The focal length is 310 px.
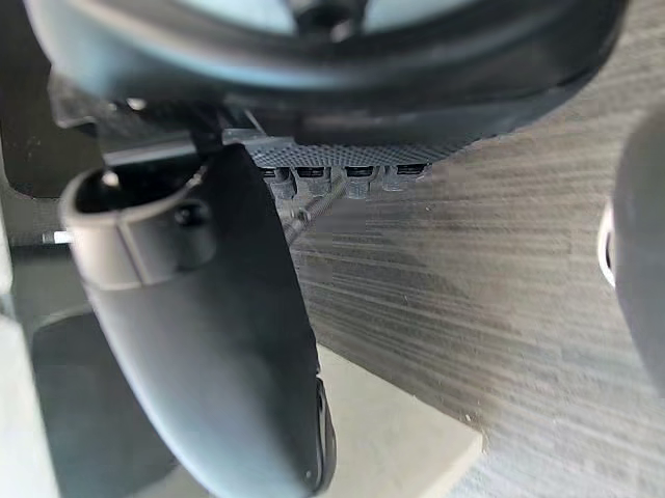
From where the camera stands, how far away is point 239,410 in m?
0.060

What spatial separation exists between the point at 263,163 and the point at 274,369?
0.177 feet

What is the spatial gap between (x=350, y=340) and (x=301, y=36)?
103.1cm

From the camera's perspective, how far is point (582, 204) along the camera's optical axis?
0.514 meters

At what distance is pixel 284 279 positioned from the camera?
6.8cm

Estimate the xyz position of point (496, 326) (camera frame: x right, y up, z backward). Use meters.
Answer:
(0.338, -0.146, -0.658)

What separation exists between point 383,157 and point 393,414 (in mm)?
820

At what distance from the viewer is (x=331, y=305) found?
1.077 meters

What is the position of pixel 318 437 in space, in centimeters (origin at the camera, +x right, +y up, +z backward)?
(-0.4, -4.3, -7.6)

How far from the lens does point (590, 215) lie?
19.99 inches

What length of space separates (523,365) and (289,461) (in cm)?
70.2

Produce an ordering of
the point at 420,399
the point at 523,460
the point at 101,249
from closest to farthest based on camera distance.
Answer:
the point at 101,249, the point at 523,460, the point at 420,399

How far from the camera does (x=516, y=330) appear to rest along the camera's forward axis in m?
0.627

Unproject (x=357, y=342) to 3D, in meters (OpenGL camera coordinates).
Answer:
(0.072, -0.276, -1.000)

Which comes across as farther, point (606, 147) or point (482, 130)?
point (606, 147)

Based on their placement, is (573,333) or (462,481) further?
(462,481)

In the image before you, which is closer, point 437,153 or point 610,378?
point 437,153

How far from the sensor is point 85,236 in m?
0.047

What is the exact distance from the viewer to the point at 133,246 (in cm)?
4.9

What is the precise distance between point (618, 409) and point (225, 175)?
2.377 ft

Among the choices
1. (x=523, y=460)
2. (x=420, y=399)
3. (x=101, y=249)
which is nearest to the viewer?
(x=101, y=249)

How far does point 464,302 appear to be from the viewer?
70.5 centimetres
